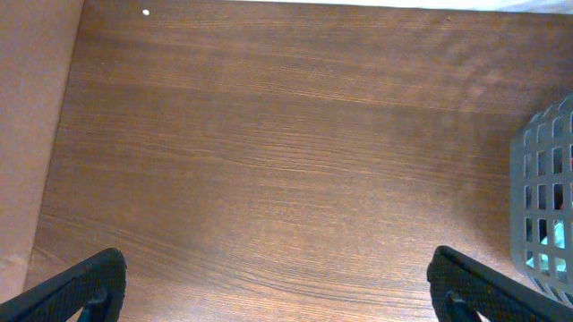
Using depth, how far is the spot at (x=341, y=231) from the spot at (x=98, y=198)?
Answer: Straight line: 35.8cm.
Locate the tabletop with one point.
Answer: (x=268, y=161)
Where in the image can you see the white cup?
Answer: I don't see any white cup in this image.
